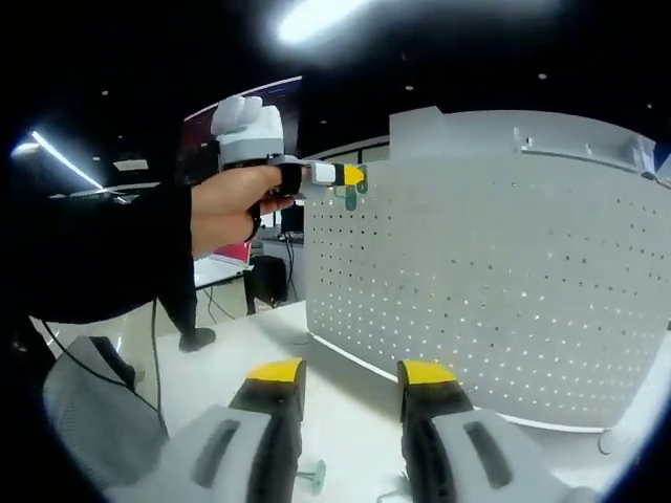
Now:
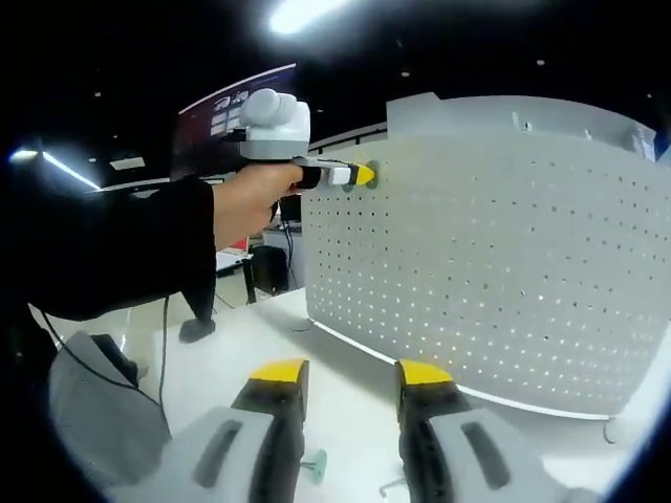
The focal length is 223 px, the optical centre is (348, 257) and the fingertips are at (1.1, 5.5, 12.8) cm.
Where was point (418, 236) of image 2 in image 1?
[418, 255]
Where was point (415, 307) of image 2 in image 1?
[414, 325]
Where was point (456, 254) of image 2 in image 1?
[455, 274]
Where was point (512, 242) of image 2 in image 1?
[509, 263]
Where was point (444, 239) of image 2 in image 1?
[442, 258]
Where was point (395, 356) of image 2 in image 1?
[396, 363]
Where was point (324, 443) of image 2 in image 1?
[323, 455]
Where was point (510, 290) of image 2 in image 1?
[507, 310]
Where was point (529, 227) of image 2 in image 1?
[526, 247]
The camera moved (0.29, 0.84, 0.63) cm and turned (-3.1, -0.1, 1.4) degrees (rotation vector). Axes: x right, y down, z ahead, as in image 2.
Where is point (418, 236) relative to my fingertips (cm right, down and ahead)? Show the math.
Match in image 1: (418, 255)
Lens distortion: small
With the camera's turn undone = (418, 255) rotated by (3.1, 0.1, -1.4) degrees = (418, 241)
Disparity in y = 241 - 236 = 5 px, too small to triangulate
Estimated depth ≈ 29.2 cm
Right of the camera ≈ 9.6 cm
Down from the camera ≈ -2.9 cm
Offset = (right, down, depth) - fingertips = (9.6, -2.9, 29.2) - (1.1, 5.5, 12.8) = (8.5, -8.4, 16.4) cm
If I closed now, would that point be between the fingertips? no
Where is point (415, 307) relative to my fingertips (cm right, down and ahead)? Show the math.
Match in image 1: (414, 325)
Lens distortion: small
With the camera's turn undone = (414, 325) rotated by (3.1, 0.1, -1.4) degrees = (415, 310)
Disparity in y = 310 - 307 = 3 px, too small to triangulate
Estimated depth ≈ 31.4 cm
Right of the camera ≈ 10.0 cm
Down from the camera ≈ 7.5 cm
Offset = (right, down, depth) - fingertips = (10.0, 7.5, 31.4) - (1.1, 5.5, 12.8) = (8.9, 2.0, 18.6) cm
If I closed now, would that point be between the fingertips? no
